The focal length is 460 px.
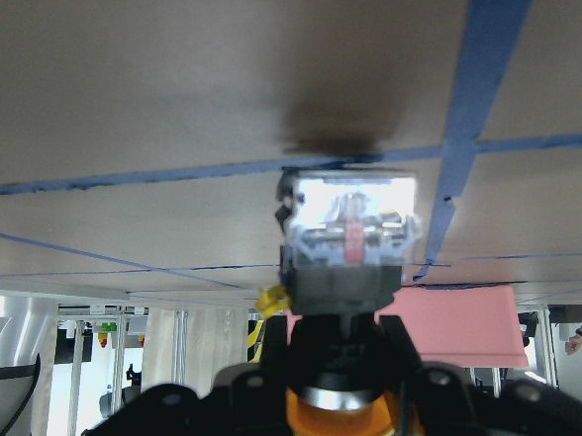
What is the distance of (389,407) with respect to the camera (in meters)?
0.13

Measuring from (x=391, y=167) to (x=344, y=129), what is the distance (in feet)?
0.12

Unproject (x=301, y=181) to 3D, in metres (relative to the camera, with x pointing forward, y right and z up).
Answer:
(0.115, 0.003, 0.009)

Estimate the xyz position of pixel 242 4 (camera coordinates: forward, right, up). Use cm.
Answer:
(7.9, -0.8, 3.6)

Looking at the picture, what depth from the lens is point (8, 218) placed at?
231 mm

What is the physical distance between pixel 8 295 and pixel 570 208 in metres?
0.59

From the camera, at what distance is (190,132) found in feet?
0.43

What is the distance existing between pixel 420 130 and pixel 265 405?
8.1 cm

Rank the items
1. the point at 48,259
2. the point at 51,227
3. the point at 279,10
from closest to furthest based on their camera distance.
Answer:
the point at 279,10
the point at 51,227
the point at 48,259

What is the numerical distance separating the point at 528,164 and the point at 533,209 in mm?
68

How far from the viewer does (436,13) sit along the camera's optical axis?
3.15 inches

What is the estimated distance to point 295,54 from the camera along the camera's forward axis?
3.69 inches

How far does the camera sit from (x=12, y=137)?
0.14 metres

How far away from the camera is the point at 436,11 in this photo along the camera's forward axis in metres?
0.08

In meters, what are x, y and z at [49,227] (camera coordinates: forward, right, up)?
(0.255, -0.132, -0.005)

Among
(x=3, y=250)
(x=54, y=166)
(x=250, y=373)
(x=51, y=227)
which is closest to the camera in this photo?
(x=250, y=373)

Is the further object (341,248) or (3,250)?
(3,250)

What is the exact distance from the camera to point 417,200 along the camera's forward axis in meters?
0.20

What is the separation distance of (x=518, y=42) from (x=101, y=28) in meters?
0.08

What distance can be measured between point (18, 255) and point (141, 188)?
22.1cm

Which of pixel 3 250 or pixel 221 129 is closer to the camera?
pixel 221 129

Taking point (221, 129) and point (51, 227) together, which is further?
point (51, 227)

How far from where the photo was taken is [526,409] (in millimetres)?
96
